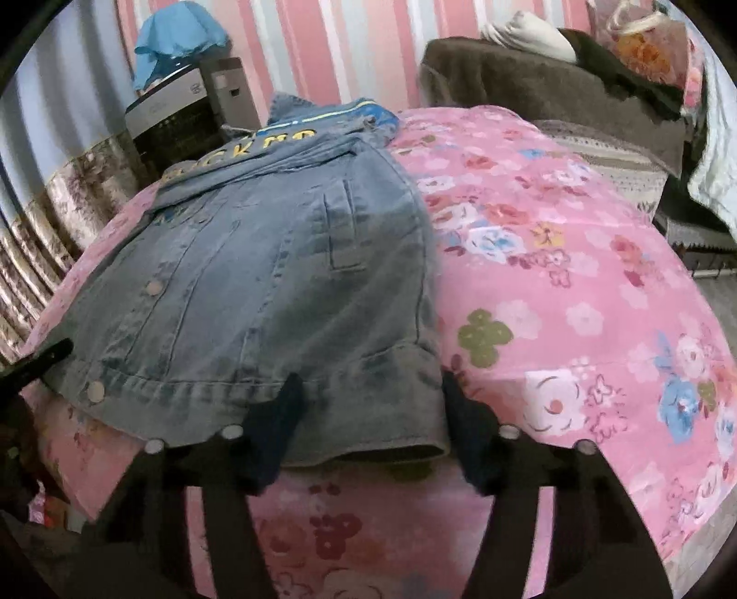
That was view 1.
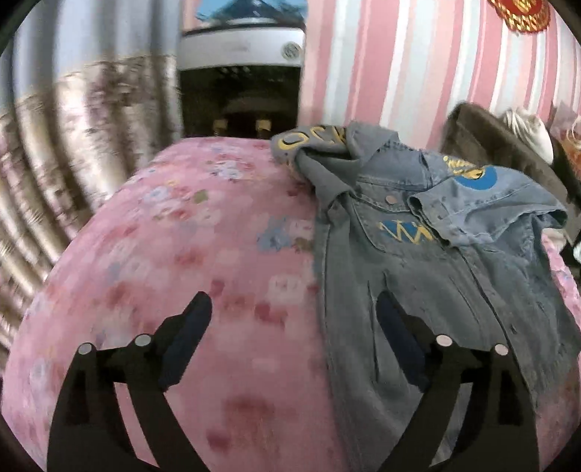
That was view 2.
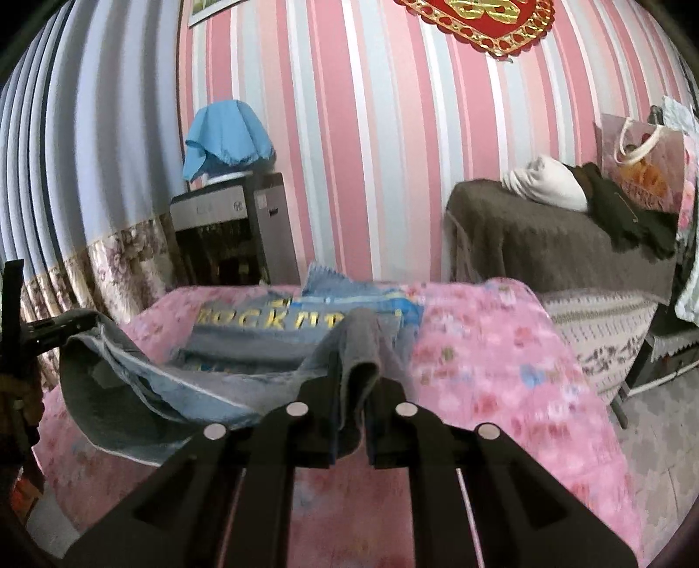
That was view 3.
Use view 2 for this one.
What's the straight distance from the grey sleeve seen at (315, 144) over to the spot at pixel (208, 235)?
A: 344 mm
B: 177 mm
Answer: B
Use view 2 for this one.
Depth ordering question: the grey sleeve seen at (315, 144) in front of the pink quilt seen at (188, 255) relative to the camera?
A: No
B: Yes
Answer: A
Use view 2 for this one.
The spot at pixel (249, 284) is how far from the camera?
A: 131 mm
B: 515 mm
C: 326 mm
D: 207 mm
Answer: D
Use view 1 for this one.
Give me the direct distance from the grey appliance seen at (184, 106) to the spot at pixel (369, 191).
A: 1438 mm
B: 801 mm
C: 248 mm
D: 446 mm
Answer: B
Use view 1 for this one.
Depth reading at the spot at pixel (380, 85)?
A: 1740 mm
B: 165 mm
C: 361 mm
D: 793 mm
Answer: D
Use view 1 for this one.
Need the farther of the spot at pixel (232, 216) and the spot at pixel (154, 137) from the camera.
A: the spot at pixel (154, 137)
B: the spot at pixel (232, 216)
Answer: A
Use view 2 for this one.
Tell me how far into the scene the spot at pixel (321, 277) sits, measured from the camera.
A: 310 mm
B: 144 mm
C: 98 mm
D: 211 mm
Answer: D
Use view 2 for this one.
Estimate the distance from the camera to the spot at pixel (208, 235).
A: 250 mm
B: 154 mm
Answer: A
